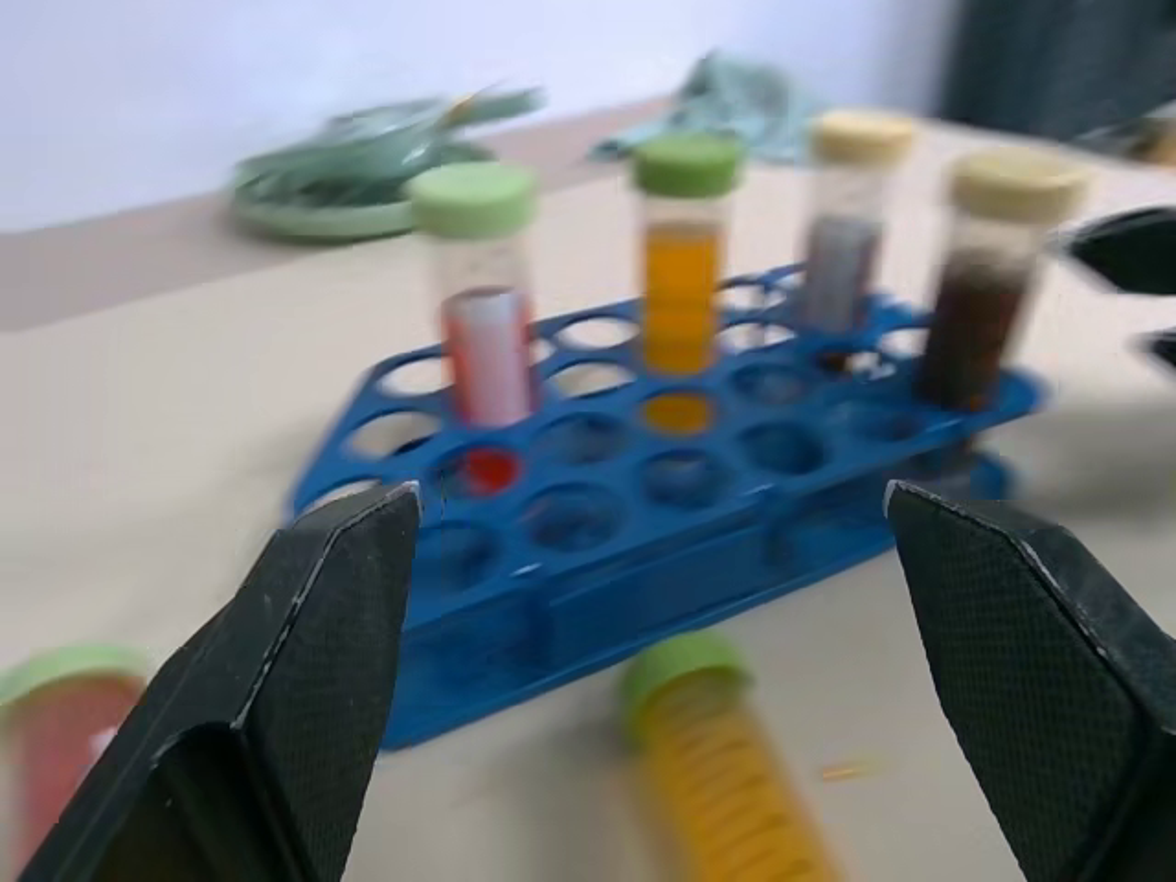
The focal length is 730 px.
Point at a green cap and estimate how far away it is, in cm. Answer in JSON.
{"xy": [463, 201], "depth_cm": 19.0}
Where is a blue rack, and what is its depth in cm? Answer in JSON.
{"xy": [631, 533], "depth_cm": 19.0}
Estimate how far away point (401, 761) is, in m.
0.186
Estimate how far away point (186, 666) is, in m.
0.061
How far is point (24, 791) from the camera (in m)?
0.157
